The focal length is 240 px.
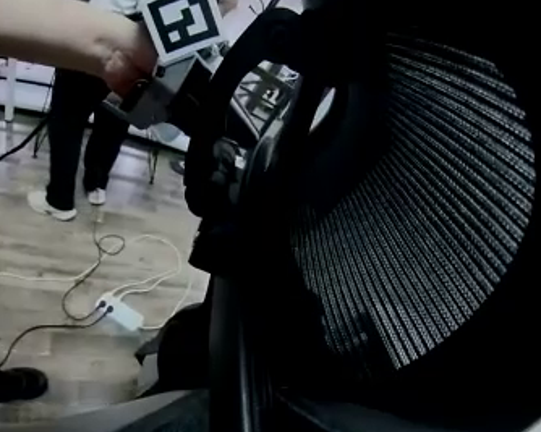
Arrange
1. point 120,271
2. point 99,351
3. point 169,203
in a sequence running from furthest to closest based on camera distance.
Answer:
point 169,203 → point 120,271 → point 99,351

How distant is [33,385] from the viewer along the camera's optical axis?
0.488 m

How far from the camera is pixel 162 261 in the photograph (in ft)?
4.340

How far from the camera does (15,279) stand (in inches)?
28.72

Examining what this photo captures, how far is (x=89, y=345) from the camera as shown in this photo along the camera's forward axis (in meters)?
0.759

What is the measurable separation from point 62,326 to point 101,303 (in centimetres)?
20.9

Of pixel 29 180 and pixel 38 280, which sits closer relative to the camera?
pixel 38 280

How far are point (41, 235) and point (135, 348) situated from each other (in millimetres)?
793

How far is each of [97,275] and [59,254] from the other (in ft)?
0.785

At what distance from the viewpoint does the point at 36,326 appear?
66.7 centimetres

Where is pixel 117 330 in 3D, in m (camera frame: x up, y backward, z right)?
(-0.496, -0.880, -0.689)

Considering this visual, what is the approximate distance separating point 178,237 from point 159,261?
27.1 centimetres

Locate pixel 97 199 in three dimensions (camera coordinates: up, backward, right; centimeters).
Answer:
(14.1, -129.0, -103.6)

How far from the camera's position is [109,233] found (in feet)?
4.037

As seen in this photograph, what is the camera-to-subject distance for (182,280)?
4.269 feet

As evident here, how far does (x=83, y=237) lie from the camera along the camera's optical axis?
111.0 cm

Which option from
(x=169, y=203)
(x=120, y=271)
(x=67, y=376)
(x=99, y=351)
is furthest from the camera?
(x=169, y=203)

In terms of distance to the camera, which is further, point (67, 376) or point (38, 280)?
point (38, 280)

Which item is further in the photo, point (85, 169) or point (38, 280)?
point (85, 169)

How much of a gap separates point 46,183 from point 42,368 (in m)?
1.148

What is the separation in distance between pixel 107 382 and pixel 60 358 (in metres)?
0.223

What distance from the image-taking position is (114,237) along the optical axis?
4.061 feet

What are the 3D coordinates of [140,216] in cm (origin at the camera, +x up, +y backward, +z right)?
(2.6, -148.1, -85.1)
